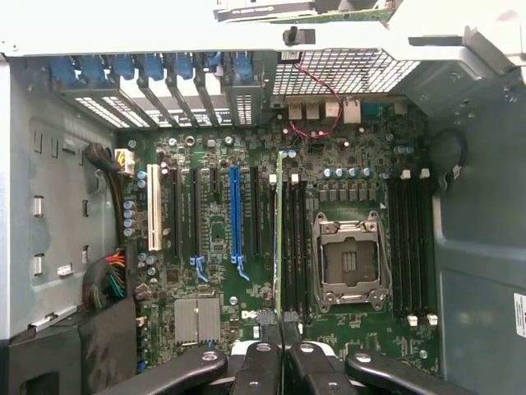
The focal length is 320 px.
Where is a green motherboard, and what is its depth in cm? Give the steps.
Pixel: (191, 277)
Edges: (142, 254), (405, 238)
Size in the image = √((405 − 142)² + (254 − 238)²) = 263 px
Real size ≈ 27.3 cm
Depth = focal length × real size / size in the image = 320 × 27.3 / 263 = 33.2 cm
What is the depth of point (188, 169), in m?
0.338
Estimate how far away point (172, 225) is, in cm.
32.6
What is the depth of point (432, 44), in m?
0.213
